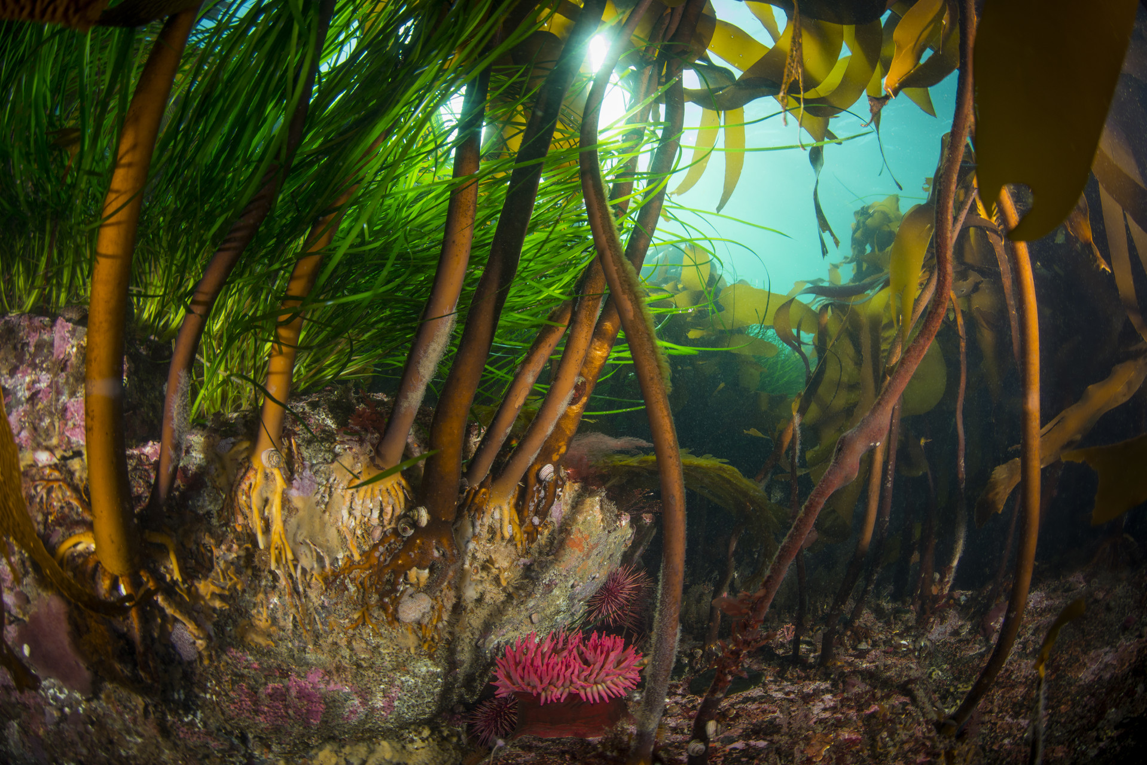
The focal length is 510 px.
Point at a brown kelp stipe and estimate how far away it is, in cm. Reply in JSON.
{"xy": [1028, 471], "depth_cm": 85.0}
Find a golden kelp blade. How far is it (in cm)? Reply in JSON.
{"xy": [909, 259], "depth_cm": 101.9}
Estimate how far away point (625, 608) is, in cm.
116.3
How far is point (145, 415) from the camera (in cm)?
81.9
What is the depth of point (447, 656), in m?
0.856
